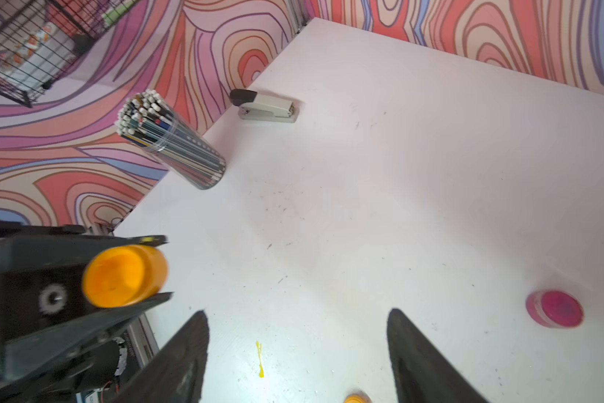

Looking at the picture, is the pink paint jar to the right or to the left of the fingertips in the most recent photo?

right

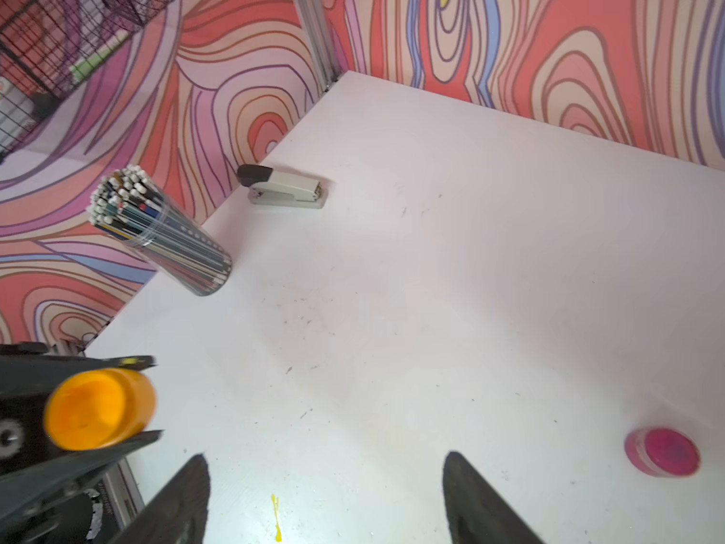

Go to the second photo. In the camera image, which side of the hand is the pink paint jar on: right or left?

right

